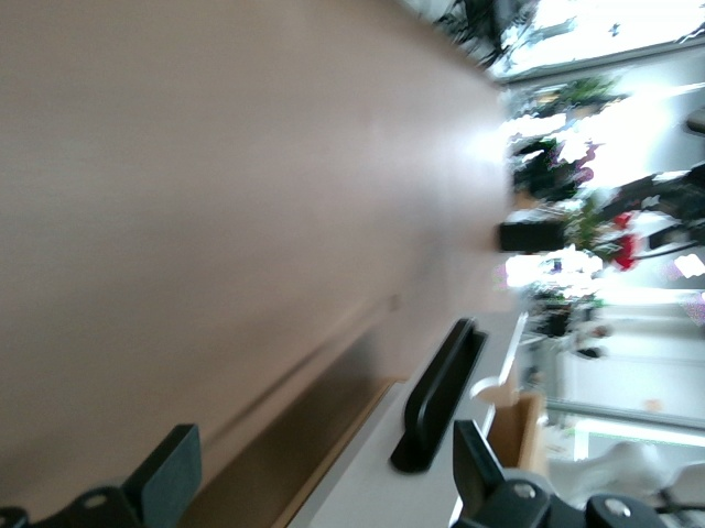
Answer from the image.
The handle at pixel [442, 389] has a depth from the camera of 14.7 inches.
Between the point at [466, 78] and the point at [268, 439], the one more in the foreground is the point at [268, 439].
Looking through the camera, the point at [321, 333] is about 18.5 inches away.
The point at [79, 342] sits 9.8 inches from the camera.
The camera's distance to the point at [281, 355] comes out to 16.1 inches.
